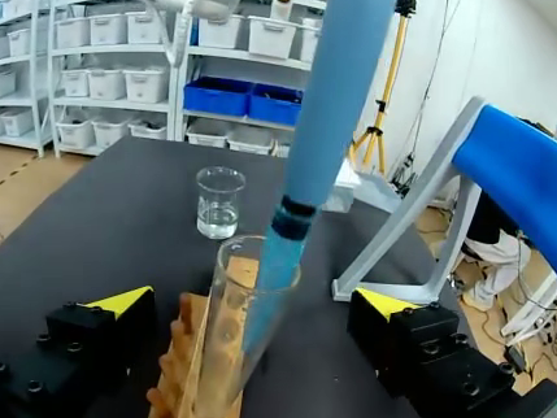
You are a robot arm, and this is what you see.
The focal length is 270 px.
[request] Who's farther from the camera here, pixel (x=169, y=253) or pixel (x=75, y=22)? Answer in JSON.
[reply] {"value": "pixel (x=75, y=22)"}
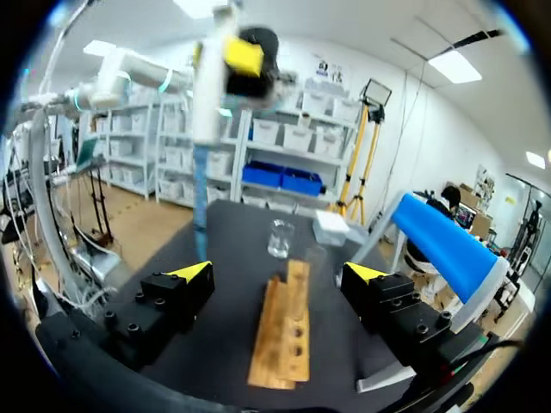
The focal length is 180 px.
[request] Who's farther from the camera here, pixel (x=224, y=350) or pixel (x=132, y=231)? Answer in JSON.
[reply] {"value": "pixel (x=132, y=231)"}
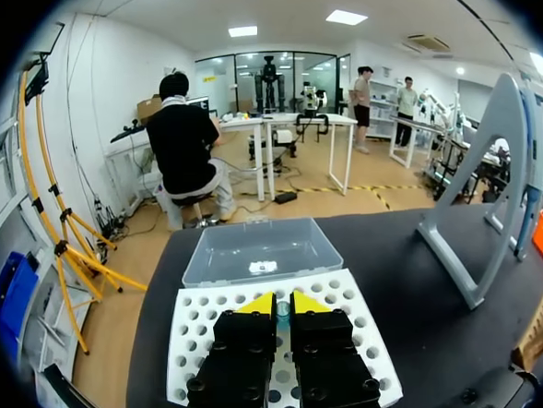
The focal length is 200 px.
[request] Who's farther from the camera here, pixel (x=235, y=69) or pixel (x=131, y=286)? Answer in JSON.
[reply] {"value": "pixel (x=235, y=69)"}
